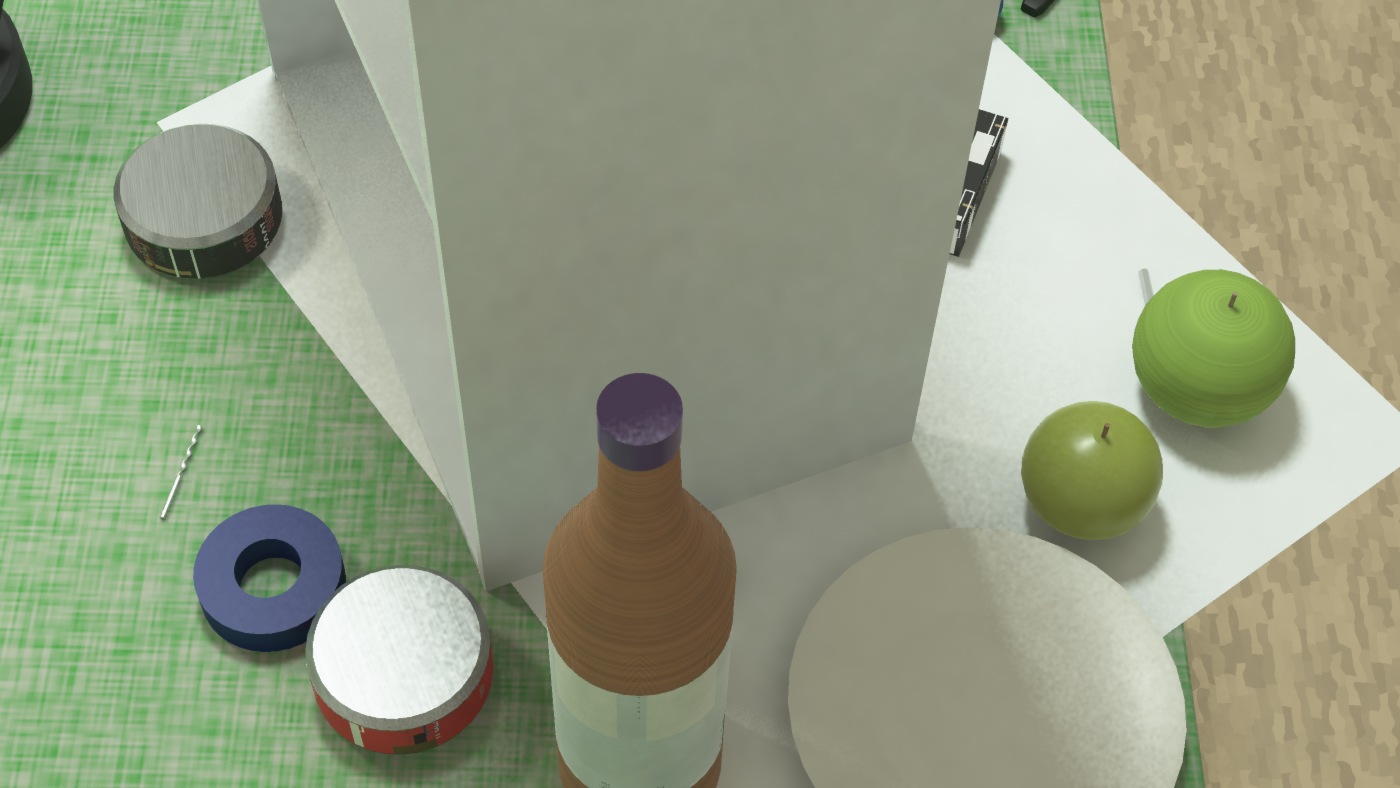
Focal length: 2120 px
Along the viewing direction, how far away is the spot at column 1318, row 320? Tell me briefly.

I'd estimate 224.0 cm.

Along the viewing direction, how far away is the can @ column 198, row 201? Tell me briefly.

I'd estimate 111.4 cm.

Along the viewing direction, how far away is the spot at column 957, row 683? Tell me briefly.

I'd estimate 100.5 cm.

